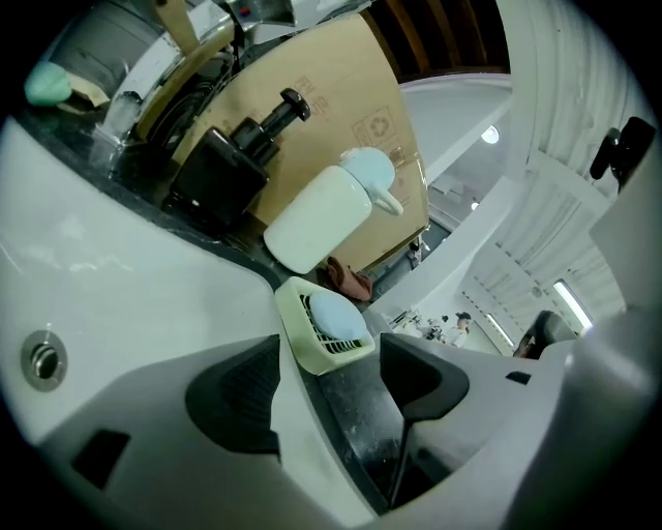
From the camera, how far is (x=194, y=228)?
0.101 m

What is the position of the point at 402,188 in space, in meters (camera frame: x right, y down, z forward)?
(0.153, -0.160, 0.308)

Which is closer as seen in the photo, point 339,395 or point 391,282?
point 339,395

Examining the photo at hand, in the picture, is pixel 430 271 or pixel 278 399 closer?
pixel 278 399

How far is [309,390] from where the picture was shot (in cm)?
9.4

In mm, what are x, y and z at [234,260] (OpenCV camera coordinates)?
(-95, -1, 136)

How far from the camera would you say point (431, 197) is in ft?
11.898

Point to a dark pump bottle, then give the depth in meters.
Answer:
(233, 167), 0.104 meters

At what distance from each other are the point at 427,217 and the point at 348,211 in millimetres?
385

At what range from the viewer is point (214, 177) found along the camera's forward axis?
0.337 feet

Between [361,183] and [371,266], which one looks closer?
[361,183]

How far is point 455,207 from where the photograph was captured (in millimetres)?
3279

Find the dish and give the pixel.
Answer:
(325, 325)

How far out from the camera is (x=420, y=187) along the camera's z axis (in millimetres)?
325

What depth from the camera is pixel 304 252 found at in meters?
0.189

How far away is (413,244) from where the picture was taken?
1.189 meters

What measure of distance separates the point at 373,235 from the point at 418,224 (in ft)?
0.558

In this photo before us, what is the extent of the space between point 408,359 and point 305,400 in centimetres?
7.5

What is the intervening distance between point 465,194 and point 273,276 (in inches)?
174.41
